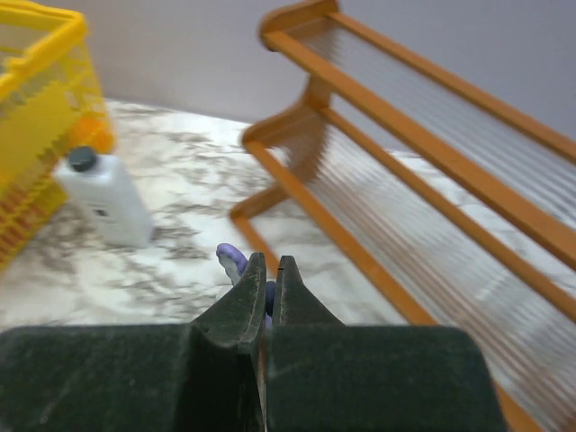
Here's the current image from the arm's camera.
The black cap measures 1.3 inches across.
